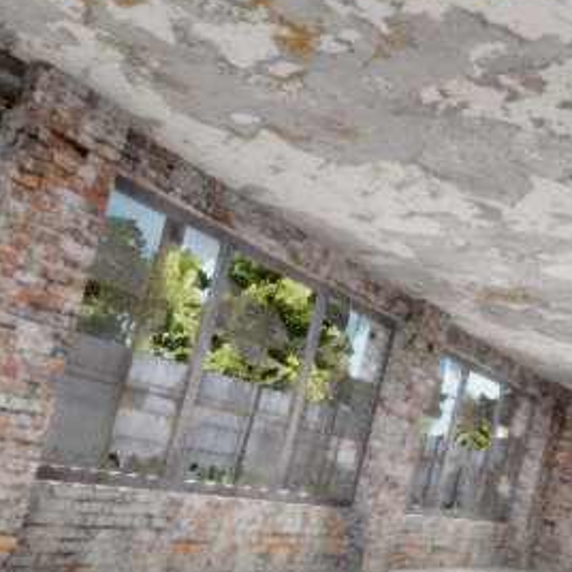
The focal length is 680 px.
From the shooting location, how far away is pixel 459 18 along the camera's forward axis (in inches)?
113

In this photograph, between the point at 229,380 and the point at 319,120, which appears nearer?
the point at 319,120

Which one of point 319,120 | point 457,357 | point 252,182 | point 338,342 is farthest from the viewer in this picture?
point 338,342

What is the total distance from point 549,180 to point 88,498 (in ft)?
12.5

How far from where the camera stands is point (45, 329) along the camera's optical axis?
15.1 feet

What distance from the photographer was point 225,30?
11.7 feet

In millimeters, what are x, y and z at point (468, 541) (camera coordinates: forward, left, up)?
(9306, -2675, -3749)

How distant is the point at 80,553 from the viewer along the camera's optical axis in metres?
5.00

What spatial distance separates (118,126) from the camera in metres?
4.95

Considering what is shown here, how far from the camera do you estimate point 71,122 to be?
4720mm

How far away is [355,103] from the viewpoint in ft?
12.5

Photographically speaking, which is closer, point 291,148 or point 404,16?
point 404,16

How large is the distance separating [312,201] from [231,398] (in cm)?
2059

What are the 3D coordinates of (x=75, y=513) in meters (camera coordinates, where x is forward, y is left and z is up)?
(4.97, 1.47, -1.64)

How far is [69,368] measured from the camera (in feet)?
69.7

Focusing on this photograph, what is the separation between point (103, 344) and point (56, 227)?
58.8ft

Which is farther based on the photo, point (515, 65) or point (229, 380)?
point (229, 380)

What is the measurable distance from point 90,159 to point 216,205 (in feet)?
3.93

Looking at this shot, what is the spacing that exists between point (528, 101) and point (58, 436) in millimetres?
20102

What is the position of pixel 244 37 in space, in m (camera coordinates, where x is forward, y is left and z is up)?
(3.57, 0.15, 1.12)

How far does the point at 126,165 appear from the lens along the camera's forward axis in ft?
17.1

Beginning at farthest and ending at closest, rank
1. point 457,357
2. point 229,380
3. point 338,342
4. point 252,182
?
point 338,342
point 229,380
point 457,357
point 252,182

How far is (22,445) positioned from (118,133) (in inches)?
82.1
